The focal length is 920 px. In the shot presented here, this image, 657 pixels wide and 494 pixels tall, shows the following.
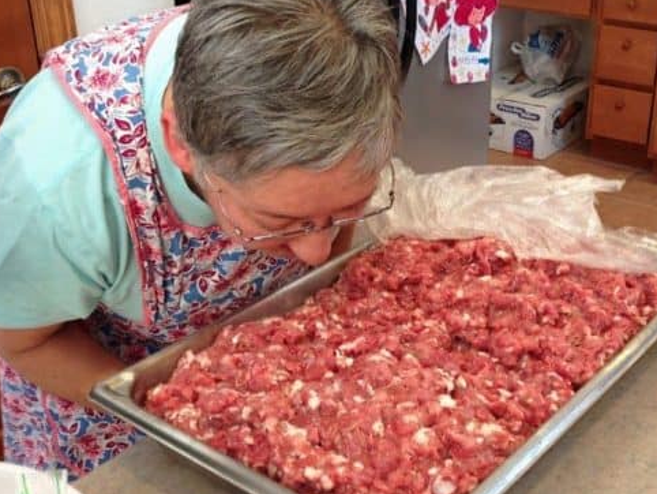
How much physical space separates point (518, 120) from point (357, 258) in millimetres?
2821

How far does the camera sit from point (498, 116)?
401cm

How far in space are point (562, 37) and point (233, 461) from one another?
3.52m

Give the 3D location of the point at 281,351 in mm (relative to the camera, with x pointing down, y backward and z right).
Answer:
(121, -1073, -54)

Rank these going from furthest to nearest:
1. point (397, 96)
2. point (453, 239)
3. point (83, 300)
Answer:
point (453, 239) → point (83, 300) → point (397, 96)

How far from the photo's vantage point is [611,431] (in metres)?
1.00

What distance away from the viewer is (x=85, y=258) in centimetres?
106

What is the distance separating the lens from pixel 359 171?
0.92 m

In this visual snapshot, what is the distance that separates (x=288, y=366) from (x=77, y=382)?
11.0 inches

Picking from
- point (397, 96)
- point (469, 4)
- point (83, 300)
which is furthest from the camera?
point (469, 4)

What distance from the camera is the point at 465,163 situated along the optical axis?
116 inches

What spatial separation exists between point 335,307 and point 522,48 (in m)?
3.20

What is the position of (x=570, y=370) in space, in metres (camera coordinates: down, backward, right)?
(0.14, -1.01, 0.27)

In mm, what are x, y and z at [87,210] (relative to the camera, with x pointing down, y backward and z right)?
(-40, -1036, -265)

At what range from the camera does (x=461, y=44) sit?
2.67 m

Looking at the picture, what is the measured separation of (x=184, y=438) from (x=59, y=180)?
1.05 ft

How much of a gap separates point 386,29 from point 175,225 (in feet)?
1.22

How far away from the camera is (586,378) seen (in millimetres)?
1001

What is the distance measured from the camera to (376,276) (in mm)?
1240

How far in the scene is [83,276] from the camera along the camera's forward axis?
108 cm

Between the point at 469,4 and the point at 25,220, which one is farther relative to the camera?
the point at 469,4

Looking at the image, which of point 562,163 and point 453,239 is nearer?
point 453,239

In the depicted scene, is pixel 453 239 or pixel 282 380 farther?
pixel 453 239
